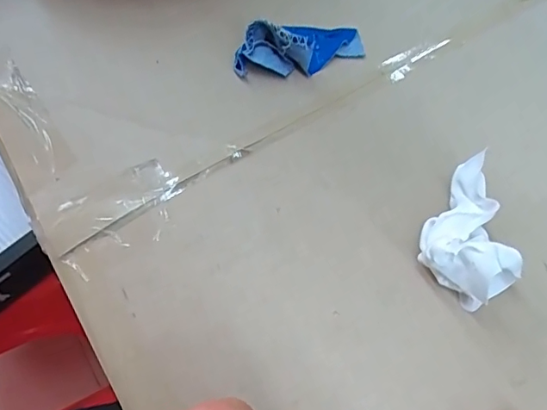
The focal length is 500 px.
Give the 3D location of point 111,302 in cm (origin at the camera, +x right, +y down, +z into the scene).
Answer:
(-8.9, 5.4, 27.5)

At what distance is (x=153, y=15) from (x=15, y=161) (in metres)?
0.156

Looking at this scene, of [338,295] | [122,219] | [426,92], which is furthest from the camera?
[426,92]

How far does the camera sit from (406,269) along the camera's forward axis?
27.2cm

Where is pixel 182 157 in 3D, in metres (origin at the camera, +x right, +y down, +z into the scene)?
(-0.057, -0.030, 0.311)

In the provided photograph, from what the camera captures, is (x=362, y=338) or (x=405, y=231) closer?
(x=362, y=338)

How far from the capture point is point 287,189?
0.303 m

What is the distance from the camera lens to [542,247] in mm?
281

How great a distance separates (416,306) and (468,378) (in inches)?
1.65

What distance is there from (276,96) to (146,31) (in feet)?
0.397

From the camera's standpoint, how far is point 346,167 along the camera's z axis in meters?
0.309

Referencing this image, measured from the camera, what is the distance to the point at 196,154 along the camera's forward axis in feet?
1.023

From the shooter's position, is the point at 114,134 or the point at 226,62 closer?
the point at 114,134

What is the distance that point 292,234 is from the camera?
11.30 inches

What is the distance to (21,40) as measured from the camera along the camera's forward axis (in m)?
0.366

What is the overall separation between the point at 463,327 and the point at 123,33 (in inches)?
12.34

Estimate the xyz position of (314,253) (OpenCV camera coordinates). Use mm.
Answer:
(23, 27, 279)

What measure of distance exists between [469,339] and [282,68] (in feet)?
0.695

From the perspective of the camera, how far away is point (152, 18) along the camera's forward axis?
1.264 ft

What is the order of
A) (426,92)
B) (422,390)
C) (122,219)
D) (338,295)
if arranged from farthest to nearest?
(426,92)
(122,219)
(338,295)
(422,390)

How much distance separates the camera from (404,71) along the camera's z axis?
1.140ft

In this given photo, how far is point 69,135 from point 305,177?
15.8 centimetres
